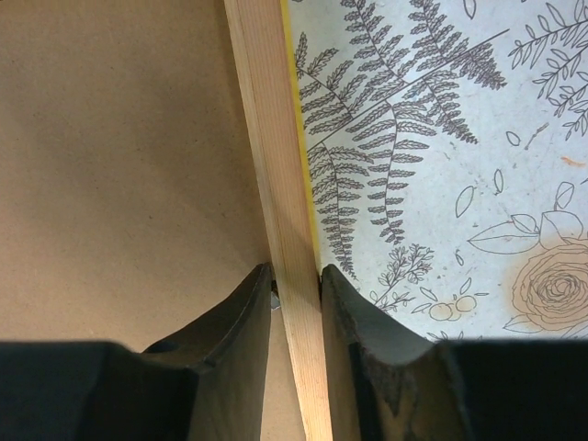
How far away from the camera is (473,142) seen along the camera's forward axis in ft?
0.439

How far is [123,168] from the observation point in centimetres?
13.9

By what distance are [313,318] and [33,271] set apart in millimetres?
114

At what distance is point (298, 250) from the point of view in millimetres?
144

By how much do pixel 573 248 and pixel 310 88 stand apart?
0.376ft

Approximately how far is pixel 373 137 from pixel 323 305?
0.062m

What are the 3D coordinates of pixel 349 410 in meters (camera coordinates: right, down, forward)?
(0.010, 0.035, 0.072)

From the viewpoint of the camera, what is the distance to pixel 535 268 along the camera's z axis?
15.2 cm

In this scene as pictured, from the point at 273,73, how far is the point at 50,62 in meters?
0.071

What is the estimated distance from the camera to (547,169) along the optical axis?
5.33 inches

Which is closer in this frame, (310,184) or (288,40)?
(288,40)

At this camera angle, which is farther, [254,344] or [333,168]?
[333,168]

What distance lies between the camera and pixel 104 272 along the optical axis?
0.158m

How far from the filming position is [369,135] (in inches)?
5.33

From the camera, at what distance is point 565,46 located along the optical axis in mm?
120

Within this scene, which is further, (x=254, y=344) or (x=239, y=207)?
(x=239, y=207)

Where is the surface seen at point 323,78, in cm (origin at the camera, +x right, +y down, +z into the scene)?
(1.0, -4.6, 12.9)

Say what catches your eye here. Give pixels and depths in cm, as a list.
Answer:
- rail (273,138): 12.9 cm
- brown board (80,175): 14.1 cm
